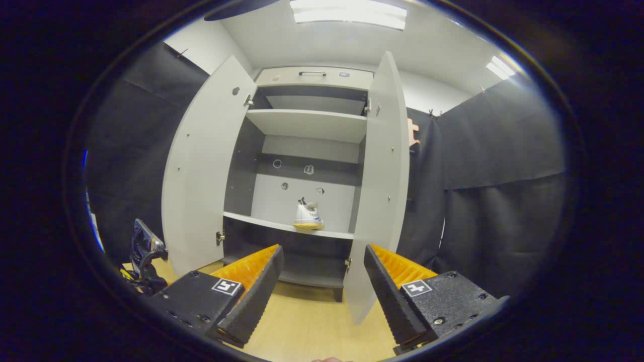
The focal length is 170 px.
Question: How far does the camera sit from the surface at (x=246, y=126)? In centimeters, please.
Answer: 57.9 centimetres

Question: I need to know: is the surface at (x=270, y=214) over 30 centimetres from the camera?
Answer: Yes

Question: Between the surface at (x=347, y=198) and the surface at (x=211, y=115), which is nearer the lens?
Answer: The surface at (x=211, y=115)

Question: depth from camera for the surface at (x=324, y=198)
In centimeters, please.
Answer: 77.1 centimetres

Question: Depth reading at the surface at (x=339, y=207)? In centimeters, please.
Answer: 76.2 centimetres

